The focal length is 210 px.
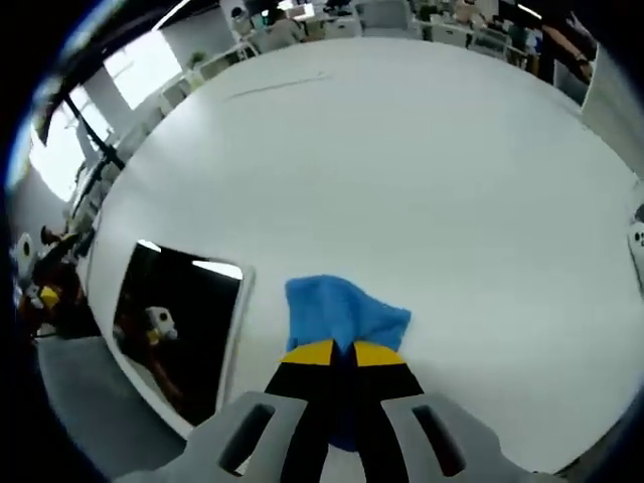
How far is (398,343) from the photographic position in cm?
11.2

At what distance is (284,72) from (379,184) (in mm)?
472

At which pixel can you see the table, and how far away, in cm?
[423, 170], 17.9 cm

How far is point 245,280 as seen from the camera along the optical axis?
0.506 ft

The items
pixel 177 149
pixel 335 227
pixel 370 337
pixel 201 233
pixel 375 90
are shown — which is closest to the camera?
pixel 370 337

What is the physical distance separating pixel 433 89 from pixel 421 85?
24 mm

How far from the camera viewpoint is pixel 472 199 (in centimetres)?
15.7

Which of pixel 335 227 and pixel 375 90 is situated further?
pixel 375 90

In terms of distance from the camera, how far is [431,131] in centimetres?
20.4

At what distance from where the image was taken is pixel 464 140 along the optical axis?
19.2cm

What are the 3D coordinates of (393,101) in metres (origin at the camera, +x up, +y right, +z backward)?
(0.210, 0.090, -0.245)

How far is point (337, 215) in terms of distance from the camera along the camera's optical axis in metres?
0.17

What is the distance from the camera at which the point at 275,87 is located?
346 millimetres

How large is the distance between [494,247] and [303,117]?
0.903ft

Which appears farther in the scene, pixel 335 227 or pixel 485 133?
pixel 485 133

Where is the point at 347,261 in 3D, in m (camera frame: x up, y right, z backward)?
(-0.011, 0.011, -0.151)

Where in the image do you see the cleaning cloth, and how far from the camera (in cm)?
(342, 312), 11.2 cm

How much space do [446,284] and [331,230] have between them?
0.311 feet

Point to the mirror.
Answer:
(177,325)

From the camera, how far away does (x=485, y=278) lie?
12.6cm
